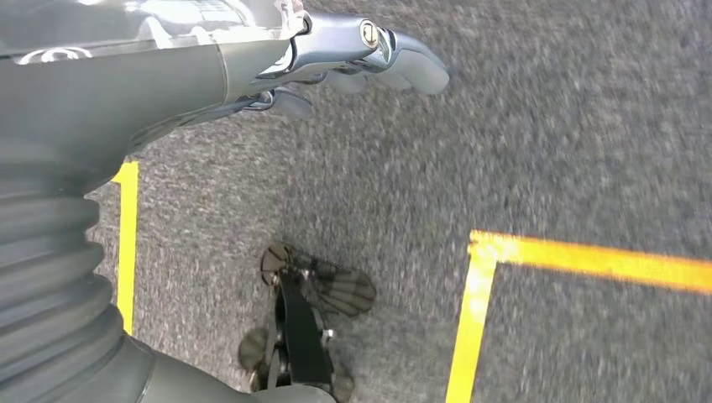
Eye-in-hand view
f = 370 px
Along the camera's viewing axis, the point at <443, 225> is 0.356 metres out.
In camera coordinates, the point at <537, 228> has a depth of 0.332 metres.
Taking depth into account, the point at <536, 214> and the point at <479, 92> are 0.123 metres apart.
